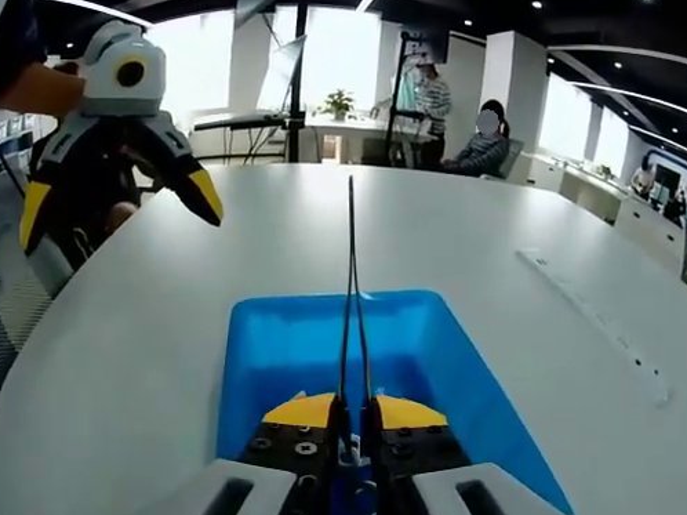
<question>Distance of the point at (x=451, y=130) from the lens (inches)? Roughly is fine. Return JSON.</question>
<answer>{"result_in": 151}</answer>
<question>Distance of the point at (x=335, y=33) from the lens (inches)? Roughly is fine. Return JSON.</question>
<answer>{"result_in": 125}</answer>
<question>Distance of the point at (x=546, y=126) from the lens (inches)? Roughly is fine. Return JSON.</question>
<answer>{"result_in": 133}</answer>
